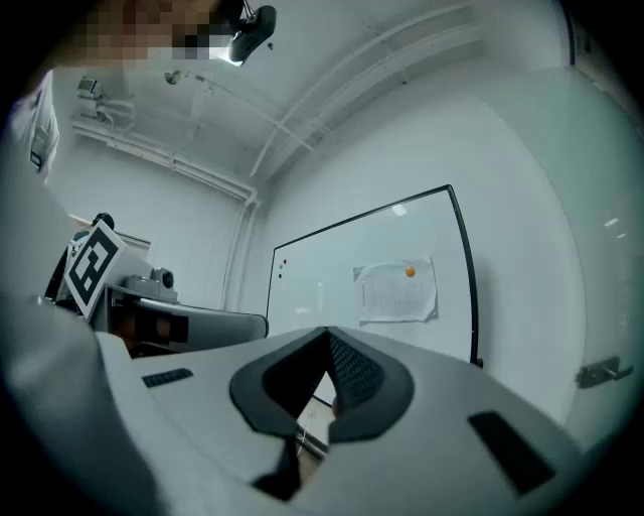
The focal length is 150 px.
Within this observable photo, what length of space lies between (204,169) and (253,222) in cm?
102.3

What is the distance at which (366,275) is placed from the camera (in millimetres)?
564

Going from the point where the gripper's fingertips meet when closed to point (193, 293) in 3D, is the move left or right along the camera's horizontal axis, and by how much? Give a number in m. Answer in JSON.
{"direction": "left", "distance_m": 1.626}

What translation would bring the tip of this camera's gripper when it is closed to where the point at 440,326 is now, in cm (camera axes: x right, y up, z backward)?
(34.2, -15.2, -24.5)

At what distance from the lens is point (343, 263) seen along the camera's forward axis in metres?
0.656

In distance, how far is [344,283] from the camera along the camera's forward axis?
0.626 m

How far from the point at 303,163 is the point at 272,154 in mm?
656

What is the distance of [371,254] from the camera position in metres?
0.570

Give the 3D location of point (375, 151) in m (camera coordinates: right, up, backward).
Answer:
(0.425, 0.844, -1.070)

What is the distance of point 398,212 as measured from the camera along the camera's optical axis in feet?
1.731

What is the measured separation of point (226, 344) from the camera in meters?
0.087

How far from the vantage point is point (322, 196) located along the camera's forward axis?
1.416 meters

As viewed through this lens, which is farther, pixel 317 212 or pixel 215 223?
pixel 215 223

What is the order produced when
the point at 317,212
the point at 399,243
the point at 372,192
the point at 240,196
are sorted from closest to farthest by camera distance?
the point at 399,243
the point at 372,192
the point at 317,212
the point at 240,196

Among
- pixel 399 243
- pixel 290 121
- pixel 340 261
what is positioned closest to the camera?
pixel 399 243

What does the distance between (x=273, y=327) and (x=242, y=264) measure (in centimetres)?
141.1

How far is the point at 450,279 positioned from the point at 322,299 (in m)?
0.513

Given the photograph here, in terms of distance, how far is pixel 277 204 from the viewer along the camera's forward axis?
7.147ft

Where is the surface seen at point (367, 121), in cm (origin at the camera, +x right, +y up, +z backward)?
(45.0, 136.8, -123.2)

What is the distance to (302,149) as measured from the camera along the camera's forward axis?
6.468 ft

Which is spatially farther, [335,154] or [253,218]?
[253,218]

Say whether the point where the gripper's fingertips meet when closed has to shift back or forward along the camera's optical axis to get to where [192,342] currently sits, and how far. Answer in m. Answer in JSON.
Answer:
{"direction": "back", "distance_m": 0.033}

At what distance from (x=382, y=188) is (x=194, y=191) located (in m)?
2.426

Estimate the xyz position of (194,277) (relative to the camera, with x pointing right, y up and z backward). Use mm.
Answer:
(-1641, -289, -1582)

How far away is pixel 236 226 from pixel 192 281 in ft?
3.205

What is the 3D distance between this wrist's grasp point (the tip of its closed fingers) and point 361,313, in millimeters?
486

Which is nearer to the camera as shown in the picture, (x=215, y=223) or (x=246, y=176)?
(x=215, y=223)
